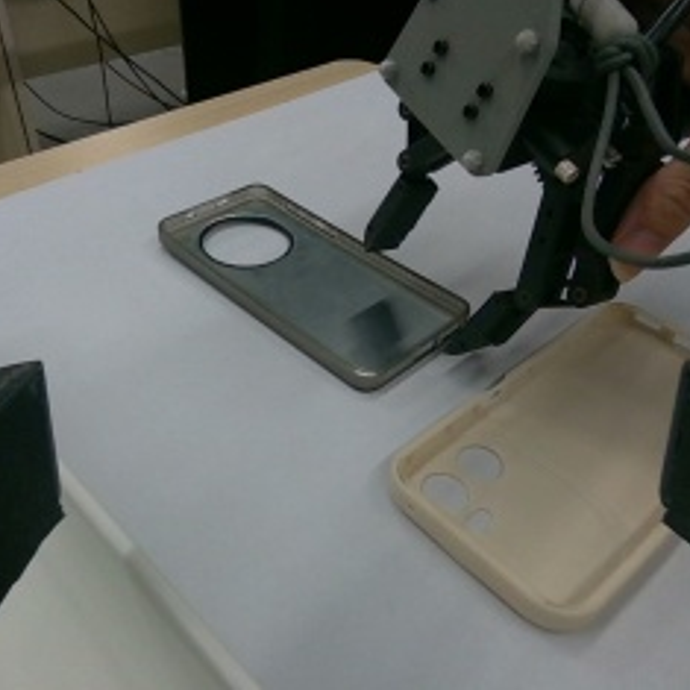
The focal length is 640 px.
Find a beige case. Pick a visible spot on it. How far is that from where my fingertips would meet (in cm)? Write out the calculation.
Where the fingertips would meet: at (361, 380), depth ≈ 11.4 cm
Beige case: at (553, 494), depth ≈ 23.6 cm
Ahead = object depth - fingertip depth = 23.6 - 11.4 = 12.2 cm
Right of the fingertips ≈ 8.2 cm
Down from the fingertips ≈ 5.1 cm
Total distance = √(ahead² + right² + down²) = √(12.2² + 8.2² + 5.1²) = 15.6 cm
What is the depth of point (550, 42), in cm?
17.4
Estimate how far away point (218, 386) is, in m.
0.277
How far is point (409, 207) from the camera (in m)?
0.299
